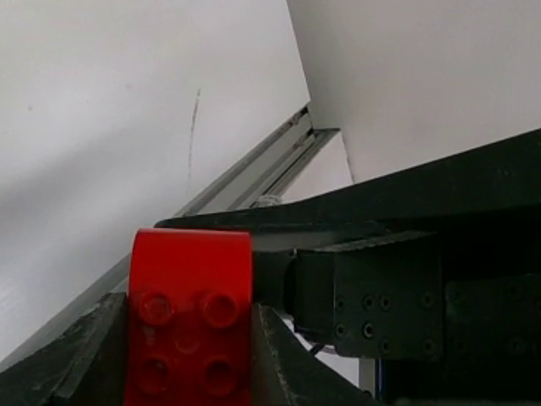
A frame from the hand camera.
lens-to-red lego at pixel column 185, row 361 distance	143 mm.
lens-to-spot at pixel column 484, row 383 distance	169 mm.
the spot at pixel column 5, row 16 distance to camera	375 mm.
